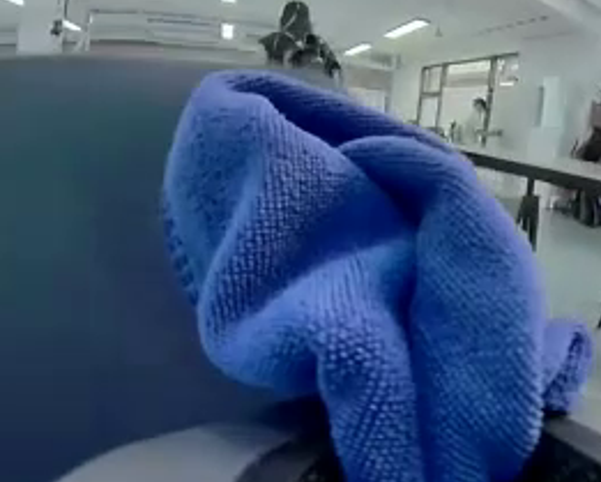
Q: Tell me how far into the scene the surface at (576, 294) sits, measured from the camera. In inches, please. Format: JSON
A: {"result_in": 59.2}
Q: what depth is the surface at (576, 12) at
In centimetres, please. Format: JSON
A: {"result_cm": 261.2}
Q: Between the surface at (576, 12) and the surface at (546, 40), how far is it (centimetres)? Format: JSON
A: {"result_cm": 94.7}
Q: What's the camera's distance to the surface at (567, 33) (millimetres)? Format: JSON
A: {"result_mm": 3167}
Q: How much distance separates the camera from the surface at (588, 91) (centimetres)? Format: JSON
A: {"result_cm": 293.6}
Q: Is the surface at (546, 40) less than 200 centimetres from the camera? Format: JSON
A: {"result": false}
